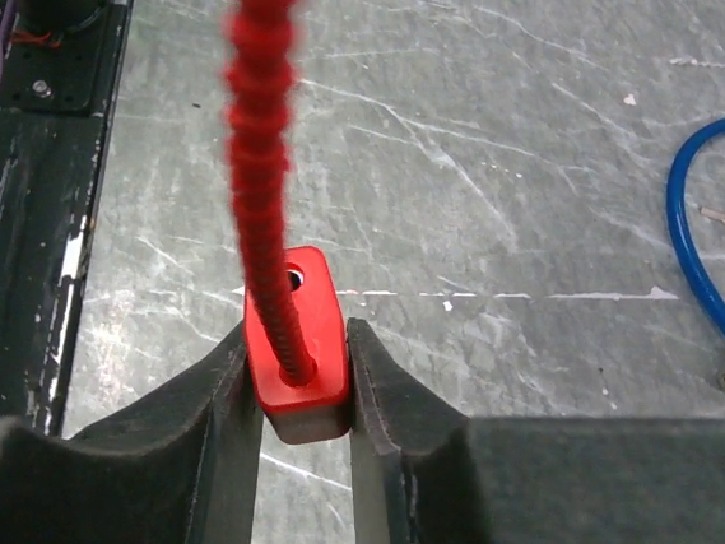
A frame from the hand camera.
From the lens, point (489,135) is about 459 millimetres away.
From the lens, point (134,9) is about 462 millimetres away.
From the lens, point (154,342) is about 366 millimetres away.
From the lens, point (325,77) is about 460 millimetres away.
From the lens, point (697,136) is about 473 millimetres away.
